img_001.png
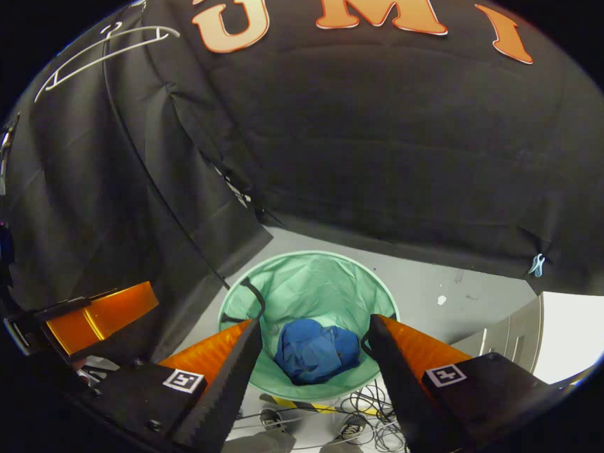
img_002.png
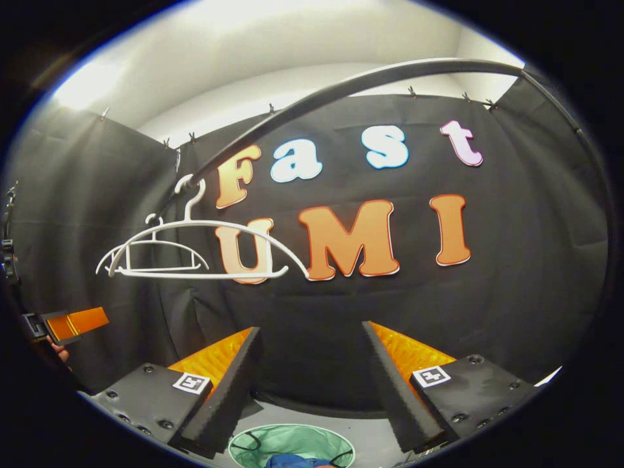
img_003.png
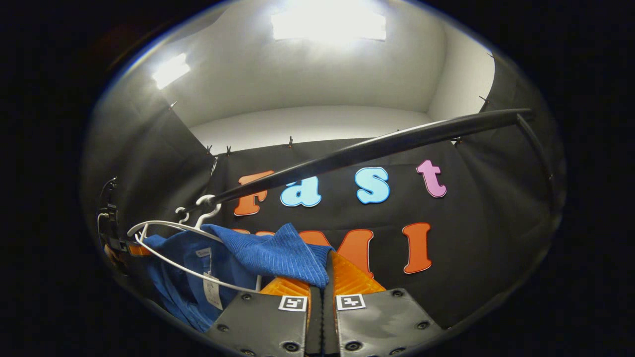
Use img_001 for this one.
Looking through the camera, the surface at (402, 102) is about 0.486 m away.
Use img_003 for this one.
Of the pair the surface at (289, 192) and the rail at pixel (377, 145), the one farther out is the surface at (289, 192).
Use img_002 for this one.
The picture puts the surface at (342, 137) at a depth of 0.837 m.
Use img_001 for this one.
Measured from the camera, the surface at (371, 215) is 0.900 m away.
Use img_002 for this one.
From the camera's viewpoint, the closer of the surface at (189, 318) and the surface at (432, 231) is the surface at (432, 231).
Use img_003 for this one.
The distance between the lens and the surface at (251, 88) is 1.759 m.
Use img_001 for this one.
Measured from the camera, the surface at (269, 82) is 0.566 m away.
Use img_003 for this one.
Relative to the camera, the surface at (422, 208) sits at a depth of 0.697 m.
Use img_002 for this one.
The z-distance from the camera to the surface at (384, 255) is 0.717 m.
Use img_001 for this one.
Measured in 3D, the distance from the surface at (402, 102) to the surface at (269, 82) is 0.404 m.
